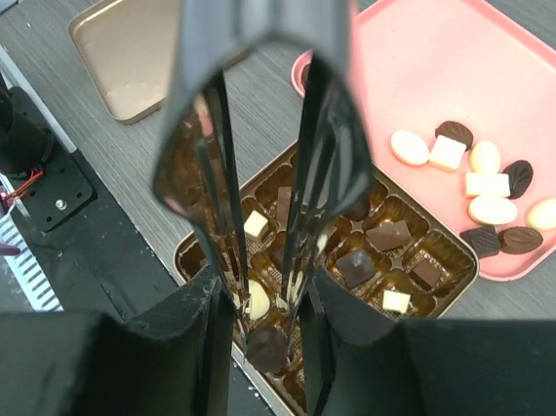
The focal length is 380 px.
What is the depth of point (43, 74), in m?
0.477
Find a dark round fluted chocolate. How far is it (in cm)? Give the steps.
Position in the image: (520, 240)
Edge pixels: (500, 241), (542, 241)
Size in the image = 542 - 500 = 42 px
Real size ≈ 3.5 cm
Distance from the camera = focal length · real size / size in the image = 380 · 3.5 / 42 = 31.7 cm
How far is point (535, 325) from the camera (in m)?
0.034
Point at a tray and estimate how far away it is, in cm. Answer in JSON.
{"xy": [446, 58], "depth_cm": 40.2}
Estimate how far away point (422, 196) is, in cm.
35.8
